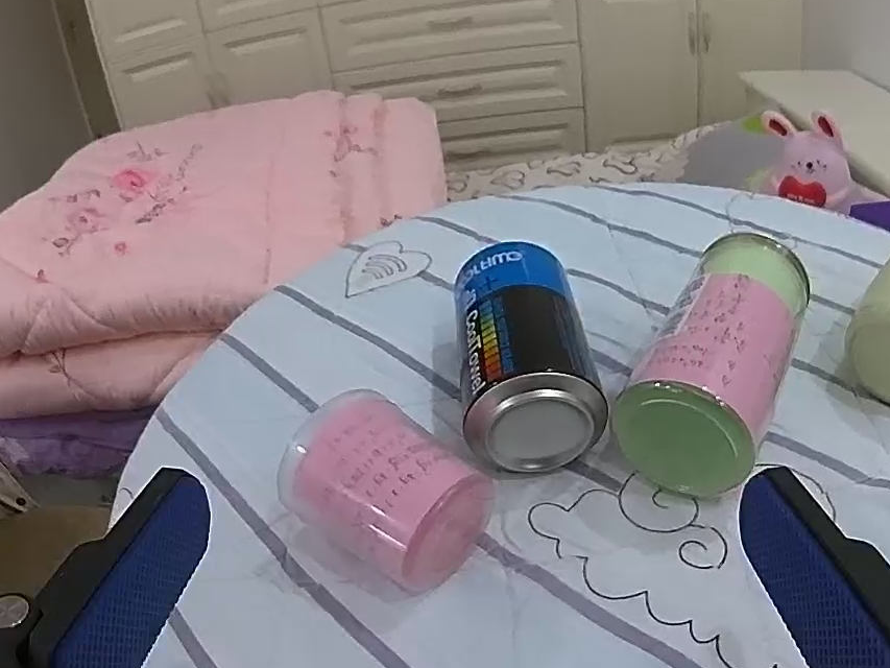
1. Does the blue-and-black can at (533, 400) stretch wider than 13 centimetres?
no
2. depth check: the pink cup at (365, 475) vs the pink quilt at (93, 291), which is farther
the pink quilt
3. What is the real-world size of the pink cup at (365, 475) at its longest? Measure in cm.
8 centimetres
